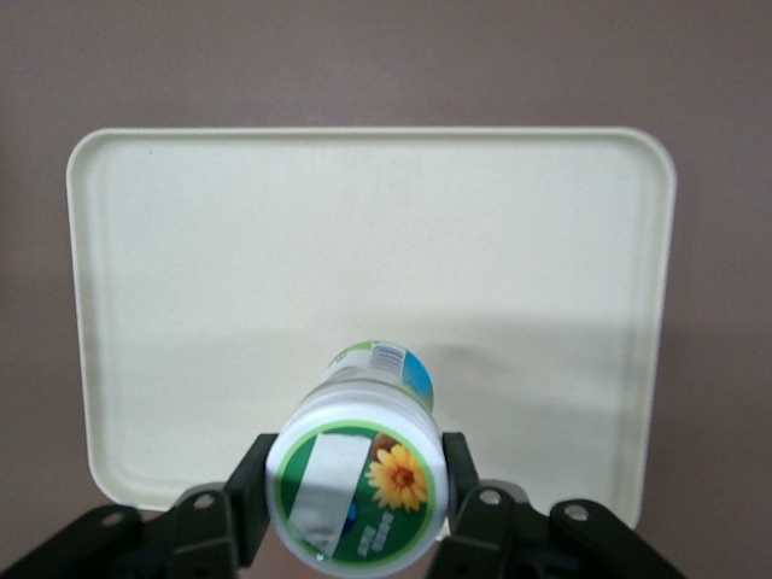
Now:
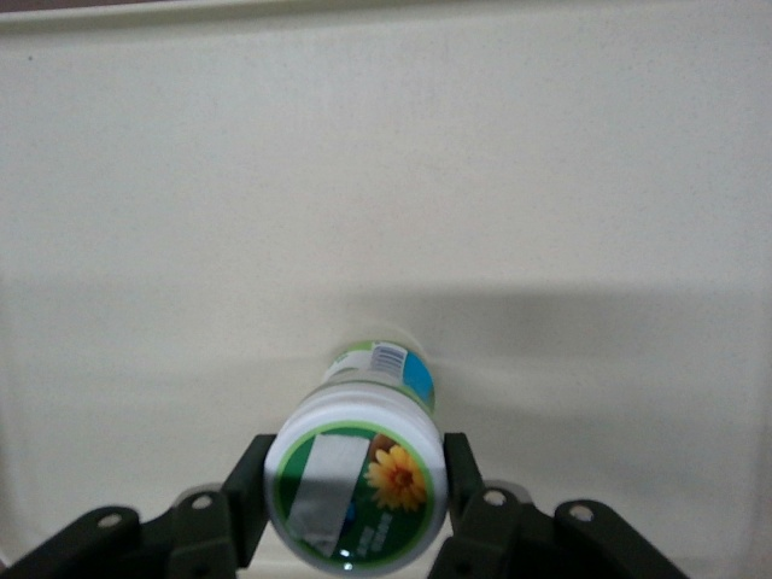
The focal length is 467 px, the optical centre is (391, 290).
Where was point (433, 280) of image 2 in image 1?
[402, 314]
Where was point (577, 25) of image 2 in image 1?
[502, 157]
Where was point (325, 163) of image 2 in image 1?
[335, 233]
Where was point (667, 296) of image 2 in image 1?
[558, 335]
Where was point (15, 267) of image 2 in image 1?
[124, 286]
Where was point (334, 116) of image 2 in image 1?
[344, 203]
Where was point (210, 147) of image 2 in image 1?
[261, 217]
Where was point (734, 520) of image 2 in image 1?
[600, 492]
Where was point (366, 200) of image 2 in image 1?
[361, 259]
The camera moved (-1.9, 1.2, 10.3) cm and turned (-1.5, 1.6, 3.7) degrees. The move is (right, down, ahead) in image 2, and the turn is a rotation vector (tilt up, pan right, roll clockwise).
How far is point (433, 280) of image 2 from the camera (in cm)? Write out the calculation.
In image 1: (402, 314)
Lens distortion: small
With the camera's turn undone = (402, 314) rotated by (1.5, -1.6, -3.7) degrees = (390, 301)
Shift in x = 390 - 433 = -43 px
Pixels from centre = 390 - 391 = -1 px
Depth = (focal length · move right - pixels from centre · move ahead) / shift = (467 · (-1.9) - (-1) · 10.3) / (-43) = (-887.3 - (-10.3)) / (-43) = -877 / (-43) = 20.4 cm
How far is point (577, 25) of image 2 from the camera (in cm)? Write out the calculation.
In image 1: (502, 157)
Lens distortion: small
With the camera's turn undone = (502, 157) rotated by (1.5, -1.6, -3.7) degrees = (480, 138)
Shift in y = 138 - 25 = 113 px
Pixels from centre = 138 - 290 = -152 px
Depth = (focal length · move down - pixels from centre · move ahead) / shift = (467 · 1.2 - (-152) · 10.3) / 113 = (560.4 - (-1565.6)) / 113 = 2126 / 113 = 18.8 cm
